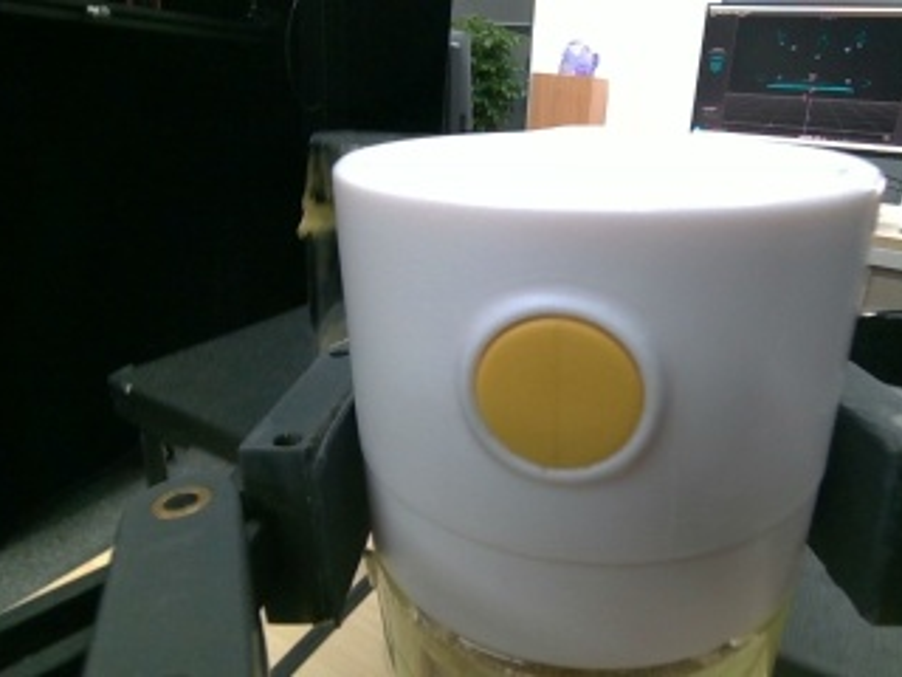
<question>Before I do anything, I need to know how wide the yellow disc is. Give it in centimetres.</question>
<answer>About 1.6 centimeters, judging by the image.</answer>
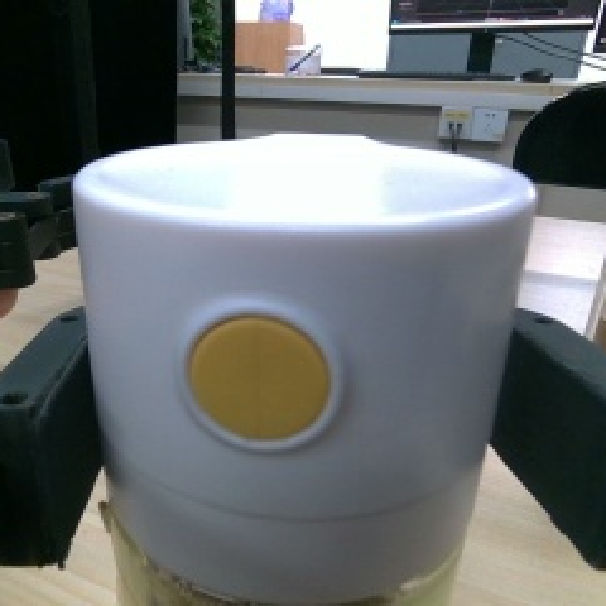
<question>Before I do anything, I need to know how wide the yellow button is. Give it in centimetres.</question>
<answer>About 1.5 centimeters, judging by the image.</answer>
